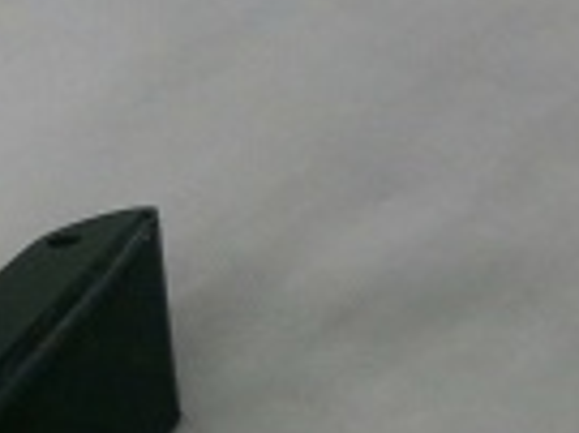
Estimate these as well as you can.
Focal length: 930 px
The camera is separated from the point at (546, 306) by 10.3 centimeters.
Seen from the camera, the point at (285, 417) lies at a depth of 10.1 centimeters.
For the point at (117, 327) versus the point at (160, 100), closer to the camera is the point at (117, 327).
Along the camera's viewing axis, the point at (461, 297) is 10.6 centimeters out.
